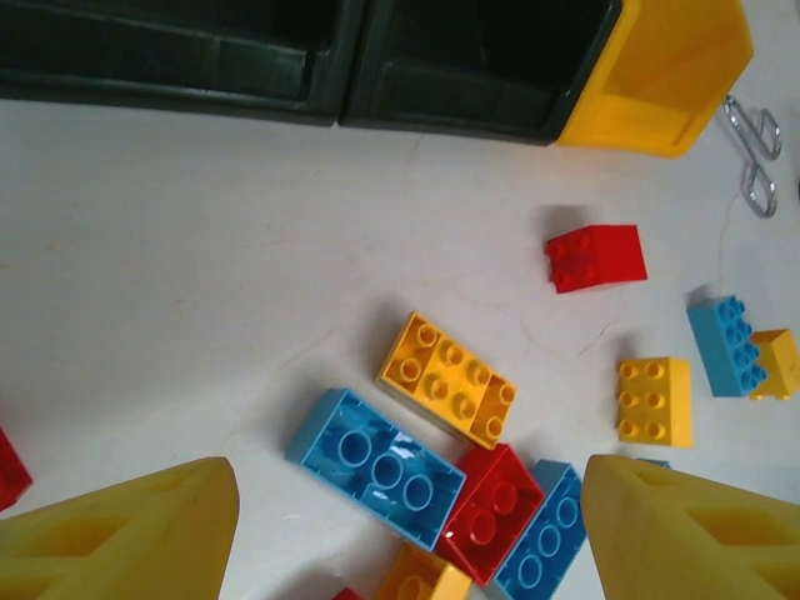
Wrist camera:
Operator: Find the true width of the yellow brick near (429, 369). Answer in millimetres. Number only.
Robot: 33
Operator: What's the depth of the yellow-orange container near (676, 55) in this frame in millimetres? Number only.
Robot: 291
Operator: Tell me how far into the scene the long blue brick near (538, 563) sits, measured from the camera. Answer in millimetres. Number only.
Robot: 209
